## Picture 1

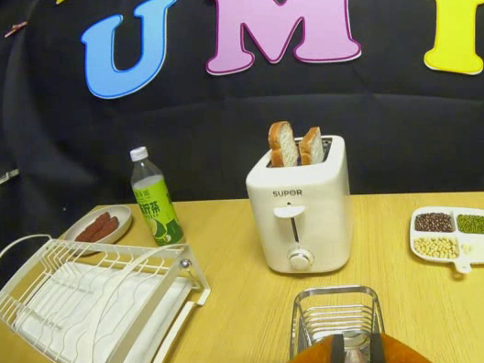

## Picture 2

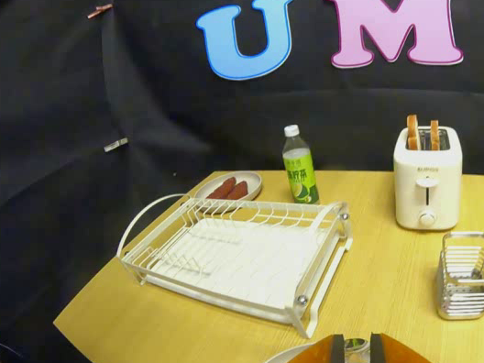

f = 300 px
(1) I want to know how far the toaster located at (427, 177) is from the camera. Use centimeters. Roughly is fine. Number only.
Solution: 42
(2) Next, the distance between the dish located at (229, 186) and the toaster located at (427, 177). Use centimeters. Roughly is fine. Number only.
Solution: 56
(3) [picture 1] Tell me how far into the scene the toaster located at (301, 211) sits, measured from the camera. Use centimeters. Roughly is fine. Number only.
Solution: 34
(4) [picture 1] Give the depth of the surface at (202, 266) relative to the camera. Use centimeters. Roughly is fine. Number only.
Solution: 48
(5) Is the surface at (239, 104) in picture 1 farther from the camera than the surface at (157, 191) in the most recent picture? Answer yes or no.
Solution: no
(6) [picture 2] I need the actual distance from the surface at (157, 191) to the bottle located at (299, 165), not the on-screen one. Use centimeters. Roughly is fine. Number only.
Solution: 80
